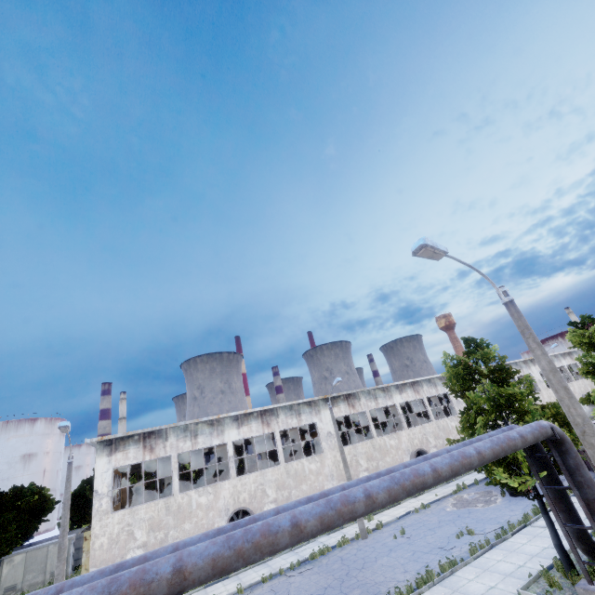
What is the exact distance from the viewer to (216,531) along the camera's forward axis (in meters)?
6.41

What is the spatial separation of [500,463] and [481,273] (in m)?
8.42

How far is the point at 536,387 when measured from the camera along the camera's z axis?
4275 centimetres

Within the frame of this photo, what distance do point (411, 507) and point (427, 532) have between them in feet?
21.4

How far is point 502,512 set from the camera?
18531 millimetres

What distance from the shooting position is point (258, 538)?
5.68 m

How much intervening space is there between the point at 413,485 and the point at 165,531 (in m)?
20.2

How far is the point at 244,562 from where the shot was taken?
546 cm

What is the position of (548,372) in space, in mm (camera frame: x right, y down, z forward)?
(5722, 1703, 6770)

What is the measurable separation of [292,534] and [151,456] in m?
19.9

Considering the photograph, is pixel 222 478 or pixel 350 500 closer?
pixel 350 500

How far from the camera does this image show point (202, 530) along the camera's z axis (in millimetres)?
20500

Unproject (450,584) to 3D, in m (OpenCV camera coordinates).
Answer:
(6.44, 12.07, 12.52)

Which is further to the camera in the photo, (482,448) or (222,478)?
(222,478)

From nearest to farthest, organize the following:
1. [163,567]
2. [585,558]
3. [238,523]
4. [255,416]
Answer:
[163,567], [238,523], [585,558], [255,416]

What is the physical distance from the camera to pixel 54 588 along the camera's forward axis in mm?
5191

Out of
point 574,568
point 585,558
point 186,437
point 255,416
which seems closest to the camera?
point 574,568

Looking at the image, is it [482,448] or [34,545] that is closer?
[482,448]

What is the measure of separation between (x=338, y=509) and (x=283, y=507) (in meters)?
1.46

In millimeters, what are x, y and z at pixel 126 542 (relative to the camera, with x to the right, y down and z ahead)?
(-10788, 15491, 18812)

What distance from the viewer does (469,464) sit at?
8344 millimetres

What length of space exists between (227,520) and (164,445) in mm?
6868

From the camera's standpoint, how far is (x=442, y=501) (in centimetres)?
2370
